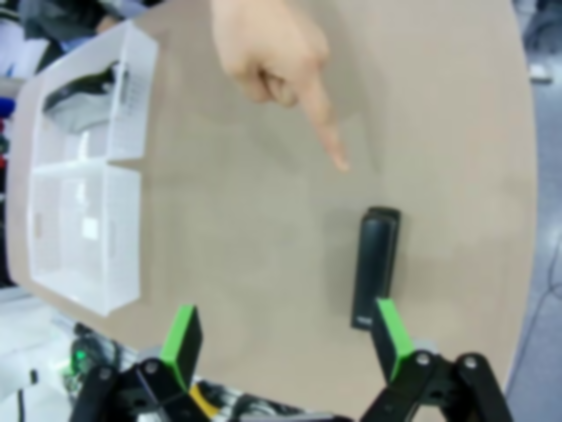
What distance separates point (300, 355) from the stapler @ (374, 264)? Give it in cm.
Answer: About 15.7 centimetres.
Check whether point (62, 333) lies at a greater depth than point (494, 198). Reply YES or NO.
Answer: YES.
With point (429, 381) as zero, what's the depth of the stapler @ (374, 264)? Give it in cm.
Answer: About 18.5 centimetres.
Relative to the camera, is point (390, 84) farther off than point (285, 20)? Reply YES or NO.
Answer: YES.
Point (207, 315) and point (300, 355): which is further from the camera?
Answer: Point (207, 315).
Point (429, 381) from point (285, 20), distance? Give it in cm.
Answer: About 23.1 centimetres.
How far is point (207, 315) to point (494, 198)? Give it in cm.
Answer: About 36.6 centimetres.
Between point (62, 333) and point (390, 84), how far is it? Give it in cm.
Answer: About 106.8 centimetres.
